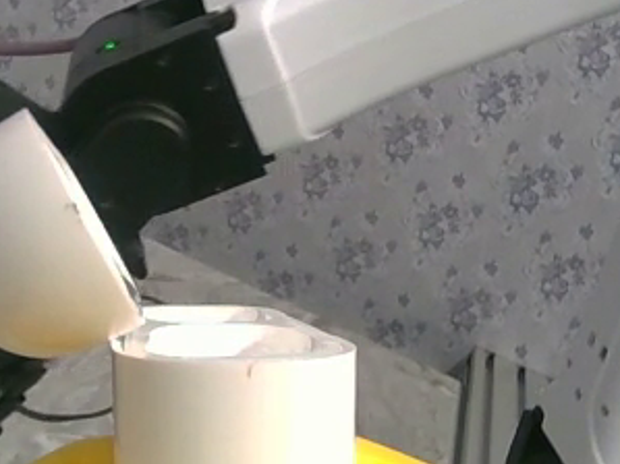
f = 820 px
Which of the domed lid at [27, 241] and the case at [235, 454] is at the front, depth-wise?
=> case
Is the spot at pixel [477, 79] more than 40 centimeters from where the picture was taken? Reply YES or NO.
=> YES
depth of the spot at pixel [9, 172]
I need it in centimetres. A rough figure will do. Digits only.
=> 21
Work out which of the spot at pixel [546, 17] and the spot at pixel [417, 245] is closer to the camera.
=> spot at pixel [546, 17]
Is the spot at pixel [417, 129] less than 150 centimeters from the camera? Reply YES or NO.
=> YES
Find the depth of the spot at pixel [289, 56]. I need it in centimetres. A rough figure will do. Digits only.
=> 27
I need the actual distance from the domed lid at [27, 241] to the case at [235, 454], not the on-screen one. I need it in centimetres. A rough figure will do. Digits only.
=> 16
